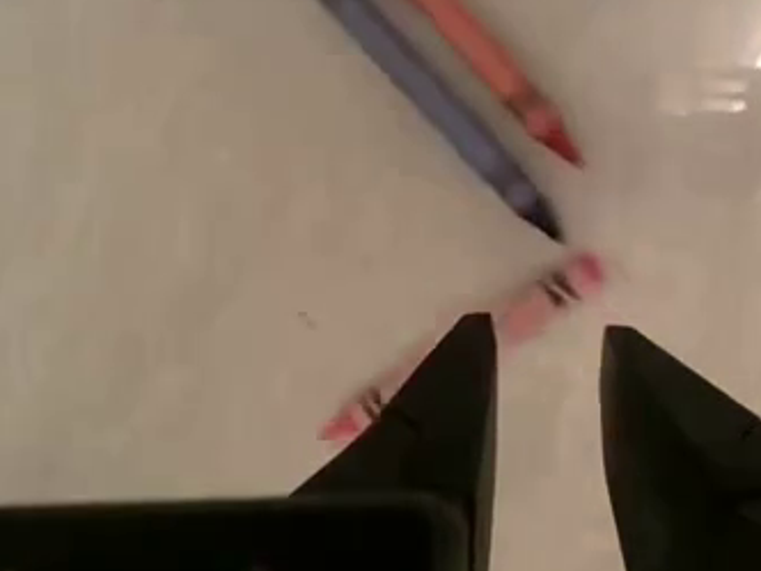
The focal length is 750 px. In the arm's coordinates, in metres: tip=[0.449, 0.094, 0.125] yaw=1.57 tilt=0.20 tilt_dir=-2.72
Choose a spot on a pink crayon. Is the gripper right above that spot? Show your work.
Pink crayon: pixel (530, 308)
Where the gripper would land: (542, 230)
Gap right in the picture ≈ -0.003 m
Gap up in the picture ≈ -0.024 m
Picture right, in the arm's axes = (cos(yaw), sin(yaw)) = (cos(1.57), sin(1.57)) = (0.001, 1.000)
Picture up, in the arm's axes = (-sin(yaw), cos(yaw)) = (-1.000, 0.001)
Move = gap right × picture right + gap up × picture up = -0.003 × (0.001, 1.000) + (-0.024) × (-1.000, 0.001) = (0.024, -0.003) m
Target = tip + move = (0.449, 0.094) + (0.024, -0.003) = (0.473, 0.091) m
Distance to move = √(0.024² + (-0.003)²) = 0.024 m
Lined up (within 0.02 m)? 0.024 ≥ 0.02, so no
